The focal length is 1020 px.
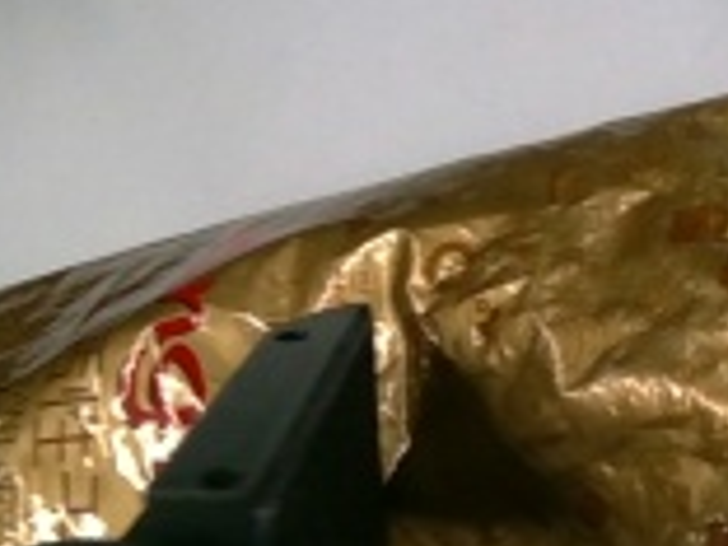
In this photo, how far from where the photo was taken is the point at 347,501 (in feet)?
0.26

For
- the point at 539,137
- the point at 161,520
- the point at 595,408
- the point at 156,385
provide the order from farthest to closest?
the point at 539,137
the point at 156,385
the point at 595,408
the point at 161,520

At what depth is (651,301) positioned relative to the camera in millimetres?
90

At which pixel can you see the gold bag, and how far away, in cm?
(595, 417), 8.8 cm

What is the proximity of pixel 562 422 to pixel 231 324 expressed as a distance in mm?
39

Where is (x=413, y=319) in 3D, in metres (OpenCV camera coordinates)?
(0.005, 0.004, 0.094)

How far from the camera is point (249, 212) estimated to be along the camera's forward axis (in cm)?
16.5

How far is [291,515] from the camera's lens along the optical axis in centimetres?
6.8

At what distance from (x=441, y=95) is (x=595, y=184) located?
5.4 centimetres

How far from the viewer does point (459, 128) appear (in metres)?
0.15

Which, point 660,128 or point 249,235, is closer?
point 660,128

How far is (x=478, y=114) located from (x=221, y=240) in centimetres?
4.3

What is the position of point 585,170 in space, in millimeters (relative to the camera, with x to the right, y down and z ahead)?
(23, -11, 104)

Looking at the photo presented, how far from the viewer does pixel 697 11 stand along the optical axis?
0.445ft

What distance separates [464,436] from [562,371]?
0.46 inches

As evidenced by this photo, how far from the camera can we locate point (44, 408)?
0.13 m

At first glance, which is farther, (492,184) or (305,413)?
(492,184)

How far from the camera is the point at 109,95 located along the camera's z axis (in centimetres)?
19.1
